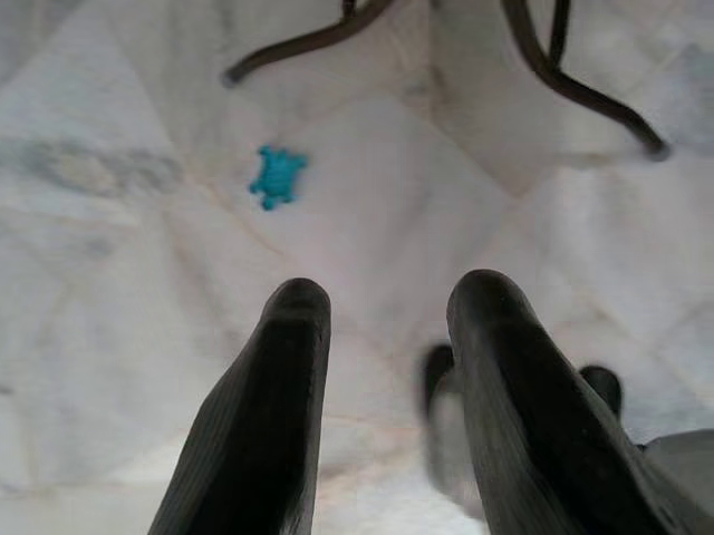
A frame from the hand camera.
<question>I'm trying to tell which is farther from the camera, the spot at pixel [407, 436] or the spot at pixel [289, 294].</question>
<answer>The spot at pixel [407, 436]</answer>
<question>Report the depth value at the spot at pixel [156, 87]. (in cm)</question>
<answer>Approximately 68.8 centimeters</answer>
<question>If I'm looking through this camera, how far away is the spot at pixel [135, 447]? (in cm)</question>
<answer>Approximately 64.4 centimeters</answer>
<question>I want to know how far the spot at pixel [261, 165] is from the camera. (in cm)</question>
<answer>Approximately 64.7 centimeters</answer>
